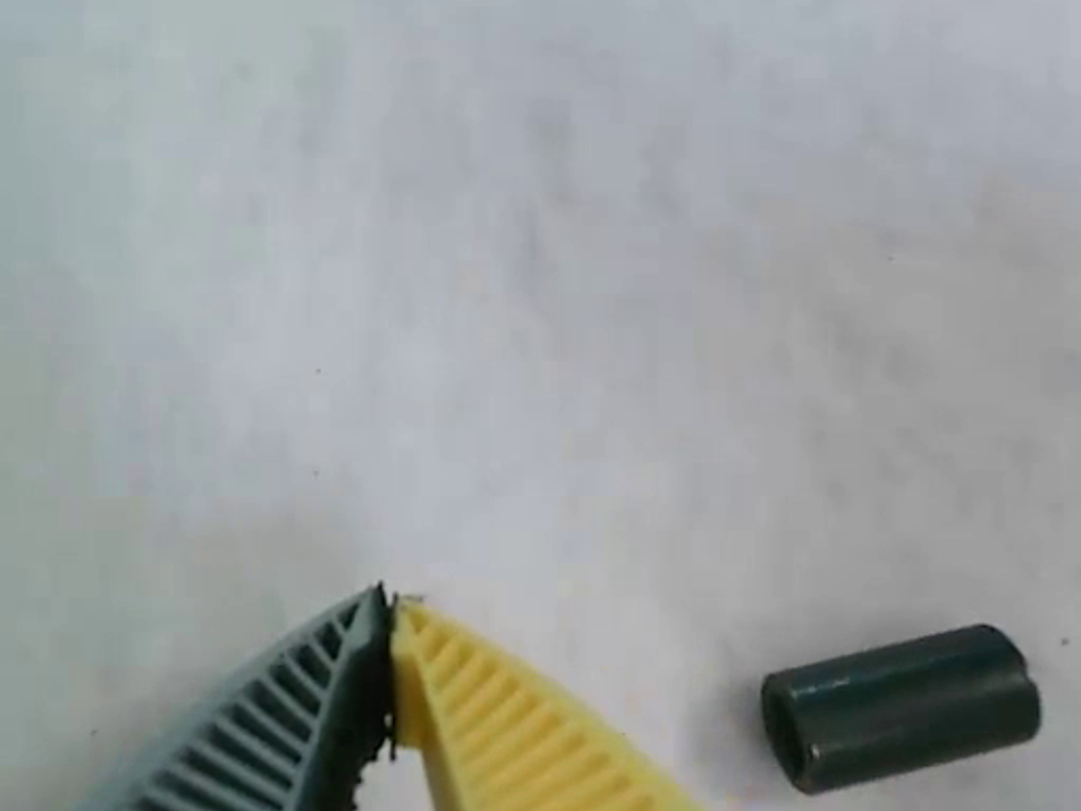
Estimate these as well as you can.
Operator: How long is the sleeve, measured along its longest visible side?
Robot: 1.4 inches
Operator: Would the sleeve make it through a 1.2 inches-wide passage?
Robot: yes
